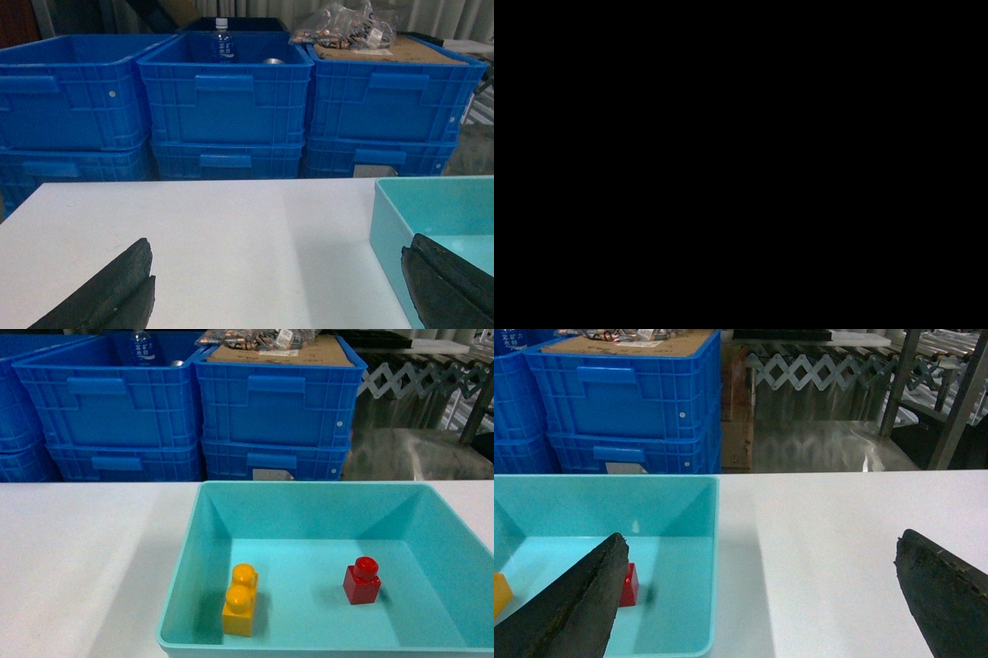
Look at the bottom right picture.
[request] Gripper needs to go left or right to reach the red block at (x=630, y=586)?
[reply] left
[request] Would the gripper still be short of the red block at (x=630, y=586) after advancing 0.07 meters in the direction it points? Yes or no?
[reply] yes
